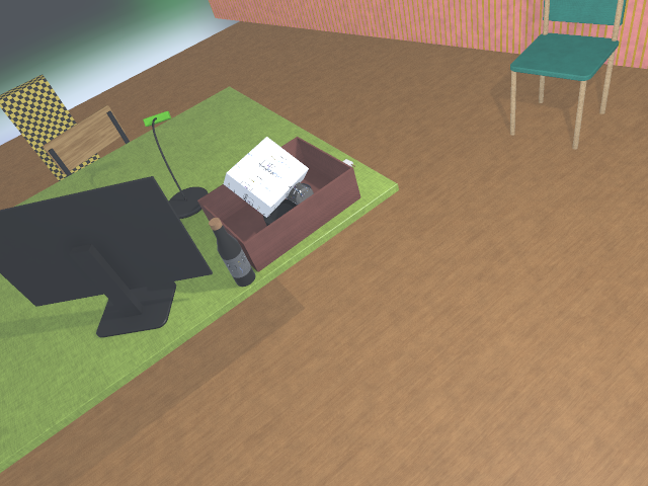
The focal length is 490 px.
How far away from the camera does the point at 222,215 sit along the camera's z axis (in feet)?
5.324

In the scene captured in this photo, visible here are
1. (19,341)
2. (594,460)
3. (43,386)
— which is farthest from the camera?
(594,460)

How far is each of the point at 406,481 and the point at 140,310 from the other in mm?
1159

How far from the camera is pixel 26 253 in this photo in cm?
127.0

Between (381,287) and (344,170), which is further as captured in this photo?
(381,287)

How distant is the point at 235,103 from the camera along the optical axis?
2.214 m

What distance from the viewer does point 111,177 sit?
6.644ft

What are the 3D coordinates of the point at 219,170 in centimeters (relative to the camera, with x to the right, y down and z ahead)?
(-39.6, -27.4, 186.1)

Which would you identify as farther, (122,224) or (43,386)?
(43,386)

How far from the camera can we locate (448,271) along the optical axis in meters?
2.453

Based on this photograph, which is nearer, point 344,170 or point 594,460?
point 344,170

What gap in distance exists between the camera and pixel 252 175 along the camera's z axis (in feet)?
4.676

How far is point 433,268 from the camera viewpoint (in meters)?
2.489

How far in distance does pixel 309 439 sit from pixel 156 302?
38.22 inches

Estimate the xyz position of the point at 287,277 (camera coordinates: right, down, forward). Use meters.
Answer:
(-0.202, 0.191, 2.696)

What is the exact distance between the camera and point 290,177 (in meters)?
1.464

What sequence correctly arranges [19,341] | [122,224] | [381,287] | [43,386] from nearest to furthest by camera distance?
[122,224]
[43,386]
[19,341]
[381,287]

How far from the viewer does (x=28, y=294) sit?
1.385 m

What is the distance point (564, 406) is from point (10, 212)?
6.330 ft

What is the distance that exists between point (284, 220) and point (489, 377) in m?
1.185

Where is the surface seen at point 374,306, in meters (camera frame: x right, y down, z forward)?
(0.246, 0.311, 2.418)

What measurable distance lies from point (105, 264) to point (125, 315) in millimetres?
199

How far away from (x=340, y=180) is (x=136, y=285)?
2.135ft
